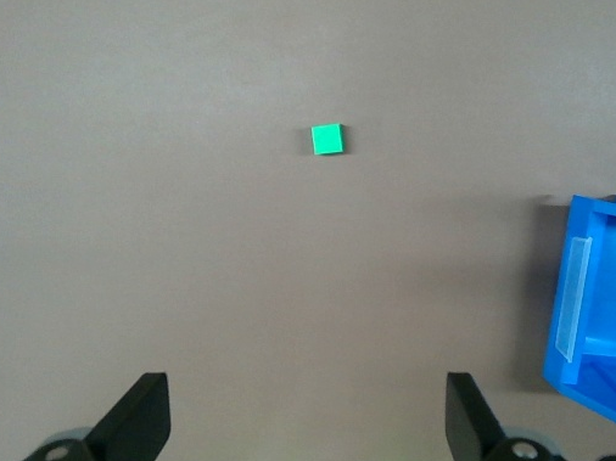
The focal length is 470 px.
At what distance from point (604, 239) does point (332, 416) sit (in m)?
0.446

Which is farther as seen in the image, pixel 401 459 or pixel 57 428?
pixel 57 428

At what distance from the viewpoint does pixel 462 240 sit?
613 millimetres

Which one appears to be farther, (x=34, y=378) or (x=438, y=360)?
(x=34, y=378)

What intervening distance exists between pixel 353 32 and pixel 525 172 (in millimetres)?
280

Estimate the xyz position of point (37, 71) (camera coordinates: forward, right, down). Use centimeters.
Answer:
(65.0, -36.2, -21.4)

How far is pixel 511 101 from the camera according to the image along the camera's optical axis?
0.570m

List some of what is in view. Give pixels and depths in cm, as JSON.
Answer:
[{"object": "green cube", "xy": [329, 140], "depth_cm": 57.8}]

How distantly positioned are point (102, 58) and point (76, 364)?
1.465 feet

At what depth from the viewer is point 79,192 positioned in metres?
0.676

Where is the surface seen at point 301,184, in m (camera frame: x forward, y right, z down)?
(0.629, -0.008, -0.061)

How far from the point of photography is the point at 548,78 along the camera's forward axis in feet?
1.832

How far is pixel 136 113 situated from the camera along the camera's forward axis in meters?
0.642

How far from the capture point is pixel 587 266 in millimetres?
528

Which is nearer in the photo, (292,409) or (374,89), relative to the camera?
(374,89)

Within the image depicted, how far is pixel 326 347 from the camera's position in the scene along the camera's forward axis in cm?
67.0

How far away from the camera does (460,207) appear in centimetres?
60.5

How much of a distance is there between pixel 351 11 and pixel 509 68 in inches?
8.18
